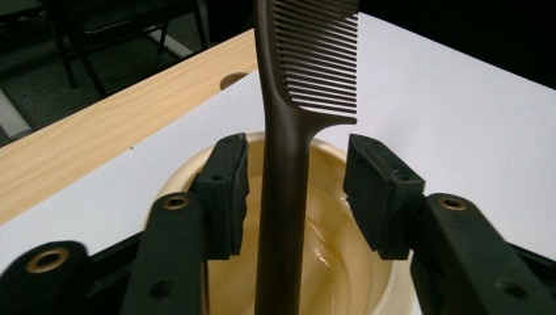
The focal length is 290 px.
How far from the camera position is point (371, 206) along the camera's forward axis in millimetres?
88

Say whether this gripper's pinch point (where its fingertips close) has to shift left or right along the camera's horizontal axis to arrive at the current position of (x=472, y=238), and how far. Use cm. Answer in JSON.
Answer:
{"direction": "right", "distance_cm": 3.2}

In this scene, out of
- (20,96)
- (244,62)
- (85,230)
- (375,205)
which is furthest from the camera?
(20,96)

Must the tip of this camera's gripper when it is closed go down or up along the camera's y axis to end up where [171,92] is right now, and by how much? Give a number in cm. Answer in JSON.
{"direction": "up", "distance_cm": 7.5}

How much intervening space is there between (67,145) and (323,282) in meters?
0.258

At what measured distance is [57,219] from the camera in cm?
19.7

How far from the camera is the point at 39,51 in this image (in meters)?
1.431

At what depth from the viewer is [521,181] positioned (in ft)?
0.827

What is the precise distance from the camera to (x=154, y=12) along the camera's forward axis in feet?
3.018

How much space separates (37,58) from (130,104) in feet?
5.144

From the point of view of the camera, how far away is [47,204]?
0.205 m

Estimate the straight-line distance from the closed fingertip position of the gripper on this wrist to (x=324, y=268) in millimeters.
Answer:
99

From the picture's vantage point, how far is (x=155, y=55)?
147.4 cm

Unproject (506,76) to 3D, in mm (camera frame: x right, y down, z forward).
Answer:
(296, -105, 365)

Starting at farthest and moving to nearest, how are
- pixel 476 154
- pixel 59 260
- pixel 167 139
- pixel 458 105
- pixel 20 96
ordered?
pixel 20 96 > pixel 458 105 > pixel 476 154 > pixel 167 139 > pixel 59 260

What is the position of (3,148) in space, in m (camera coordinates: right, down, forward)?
(-0.249, -0.008, 0.257)

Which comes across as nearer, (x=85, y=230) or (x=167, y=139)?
(x=85, y=230)

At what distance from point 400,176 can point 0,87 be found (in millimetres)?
1745

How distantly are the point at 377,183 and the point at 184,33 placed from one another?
70.81 inches

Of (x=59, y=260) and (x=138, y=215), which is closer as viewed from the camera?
(x=59, y=260)

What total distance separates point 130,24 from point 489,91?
961 mm

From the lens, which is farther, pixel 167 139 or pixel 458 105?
pixel 458 105

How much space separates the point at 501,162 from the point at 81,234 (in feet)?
1.164

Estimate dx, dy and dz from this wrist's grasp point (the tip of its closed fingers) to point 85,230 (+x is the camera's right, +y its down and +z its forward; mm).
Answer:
(-142, 48, 82)

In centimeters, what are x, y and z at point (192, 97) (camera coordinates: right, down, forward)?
(-9.6, -6.7, 31.6)

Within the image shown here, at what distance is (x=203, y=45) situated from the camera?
47.64 inches

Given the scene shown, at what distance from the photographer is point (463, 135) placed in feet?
0.933
